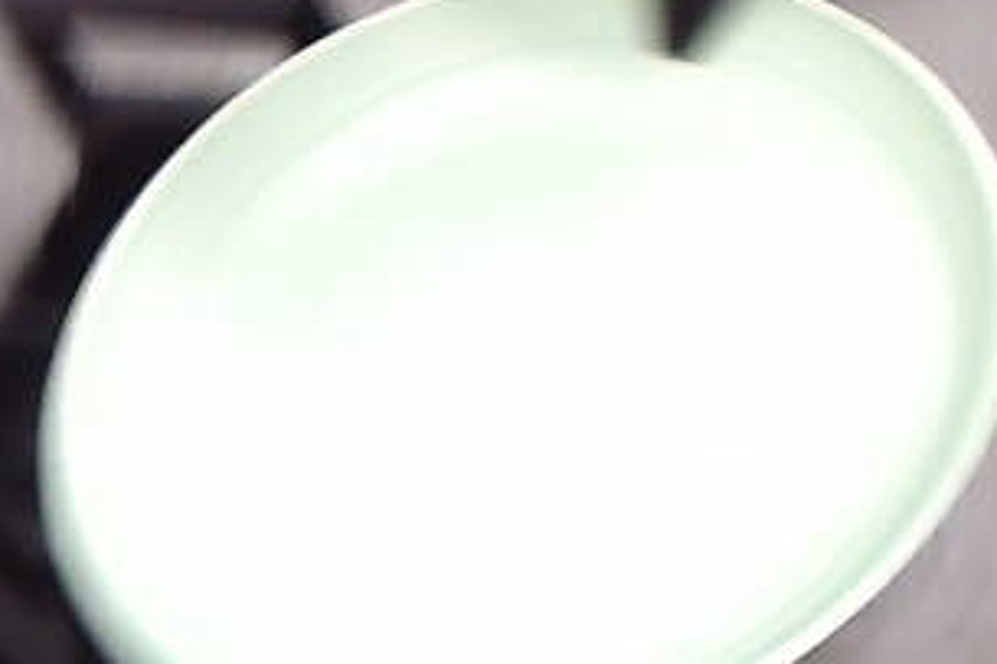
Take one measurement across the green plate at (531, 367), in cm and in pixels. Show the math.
Physical size ≈ 22.2 cm
Edge pixels: (74, 598), (983, 143)
Size in pixels = √((983 - 74)² + (598 - 143)²) = 1017 px
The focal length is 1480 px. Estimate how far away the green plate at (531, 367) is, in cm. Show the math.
Distance from the camera = focal length · physical size / size in pixels = 1480 · 22.2 / 1017 = 32.3 cm
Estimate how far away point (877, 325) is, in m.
0.35
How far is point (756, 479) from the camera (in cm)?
33.7
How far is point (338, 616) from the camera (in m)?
0.33
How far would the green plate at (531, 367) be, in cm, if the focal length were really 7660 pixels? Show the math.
Distance from the camera = focal length · physical size / size in pixels = 7660 · 22.2 / 1017 = 167.2 cm
